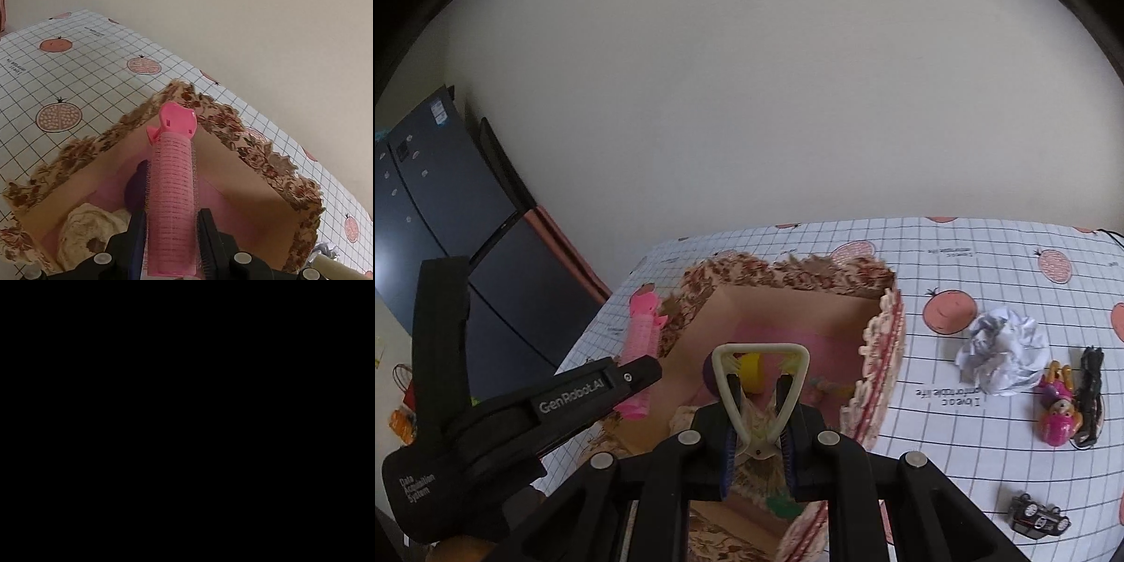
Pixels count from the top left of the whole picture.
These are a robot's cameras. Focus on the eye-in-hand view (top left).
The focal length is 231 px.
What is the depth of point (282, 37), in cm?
40.3
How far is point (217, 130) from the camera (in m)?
0.272
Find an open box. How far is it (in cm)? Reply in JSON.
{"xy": [264, 198], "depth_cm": 28.1}
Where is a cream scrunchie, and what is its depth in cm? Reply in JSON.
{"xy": [84, 232], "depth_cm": 22.2}
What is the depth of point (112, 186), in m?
0.276
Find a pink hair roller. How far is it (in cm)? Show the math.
Pixel: (171, 198)
Opposite edges: (146, 189), (196, 190)
Size in the image = sqrt((196 - 146)**2 + (190 - 189)**2) = 50 px
True size ~ 2.7 cm
Distance from the camera = focal length * true size / size in the image = 231 * 2.7 / 50 = 12.5 cm
